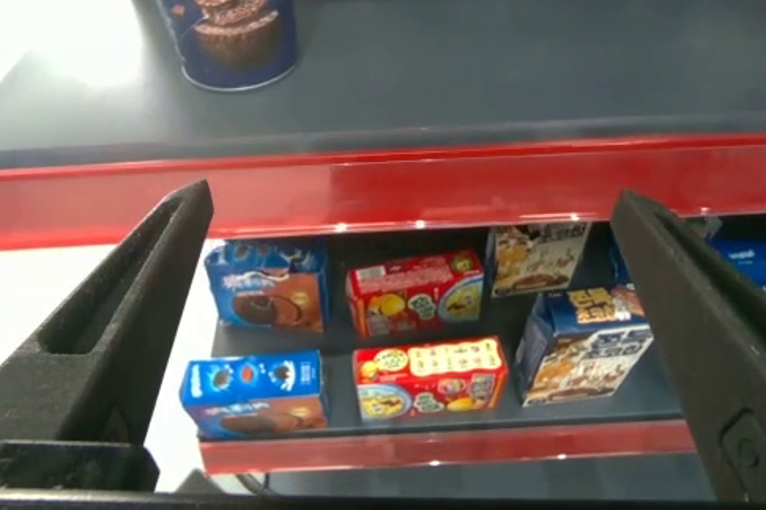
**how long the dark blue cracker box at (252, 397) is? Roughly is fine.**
about 13 centimeters

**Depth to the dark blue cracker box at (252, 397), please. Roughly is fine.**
about 48 centimeters

